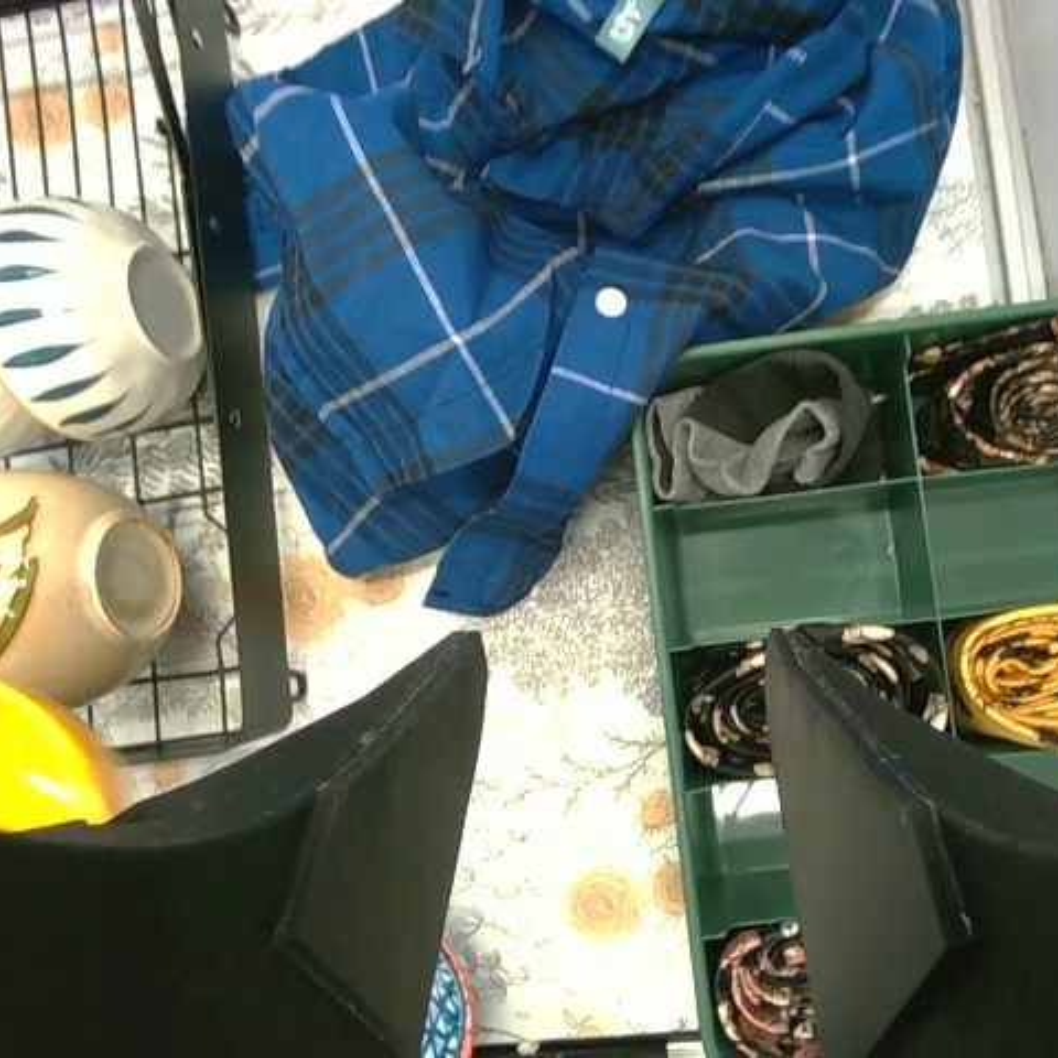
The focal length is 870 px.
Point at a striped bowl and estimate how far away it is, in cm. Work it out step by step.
Location: (84, 307)
Edge pixels: (64, 199), (104, 438)
Size in the image = √((104 − 64)² + (438 − 199)²) = 242 px
Actual size ≈ 10.4 cm
Depth = focal length × actual size ÷ size in the image = 870 × 10.4 ÷ 242 = 37.4 cm
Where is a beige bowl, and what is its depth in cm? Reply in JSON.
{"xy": [49, 574], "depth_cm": 35.1}
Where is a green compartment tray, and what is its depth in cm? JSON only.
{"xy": [907, 549], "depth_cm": 40.0}
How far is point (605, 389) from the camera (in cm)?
34.1
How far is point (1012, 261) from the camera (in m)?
0.447
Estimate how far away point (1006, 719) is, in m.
0.345
